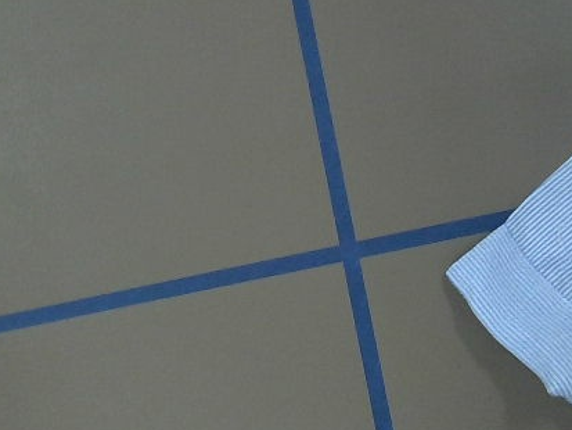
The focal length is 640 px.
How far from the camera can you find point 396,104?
38.0 cm

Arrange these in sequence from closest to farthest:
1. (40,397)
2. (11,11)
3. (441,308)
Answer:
1. (441,308)
2. (40,397)
3. (11,11)

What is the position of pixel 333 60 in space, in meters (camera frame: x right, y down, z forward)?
(0.028, -0.091, 0.387)

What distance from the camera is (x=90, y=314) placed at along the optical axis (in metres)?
0.389

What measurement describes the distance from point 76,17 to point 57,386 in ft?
0.734

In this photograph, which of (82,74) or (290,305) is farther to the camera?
(82,74)

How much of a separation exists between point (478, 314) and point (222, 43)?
0.715ft

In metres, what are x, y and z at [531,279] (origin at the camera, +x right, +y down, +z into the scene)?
(0.138, 0.036, 0.354)

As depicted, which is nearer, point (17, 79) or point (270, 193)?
point (270, 193)

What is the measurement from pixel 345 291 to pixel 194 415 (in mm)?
115

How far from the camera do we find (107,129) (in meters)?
0.400

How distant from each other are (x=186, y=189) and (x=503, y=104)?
0.192m

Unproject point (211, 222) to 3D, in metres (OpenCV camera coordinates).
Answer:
(-0.044, 0.005, 0.386)

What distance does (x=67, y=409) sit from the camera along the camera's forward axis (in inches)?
15.15

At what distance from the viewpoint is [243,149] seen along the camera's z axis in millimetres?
388

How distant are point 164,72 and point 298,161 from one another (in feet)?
0.321

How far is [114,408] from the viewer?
38.1 centimetres

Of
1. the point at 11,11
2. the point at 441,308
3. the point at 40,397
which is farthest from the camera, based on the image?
the point at 11,11

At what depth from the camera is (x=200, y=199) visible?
15.28 inches

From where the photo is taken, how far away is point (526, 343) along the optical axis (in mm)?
338

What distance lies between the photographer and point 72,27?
410mm

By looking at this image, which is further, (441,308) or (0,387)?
(0,387)

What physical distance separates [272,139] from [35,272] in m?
0.164
